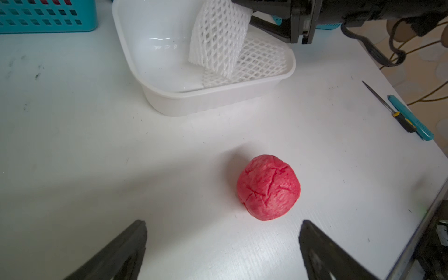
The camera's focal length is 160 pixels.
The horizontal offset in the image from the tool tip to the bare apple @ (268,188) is 4.8cm to the right.
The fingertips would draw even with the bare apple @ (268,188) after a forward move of 6.3cm.
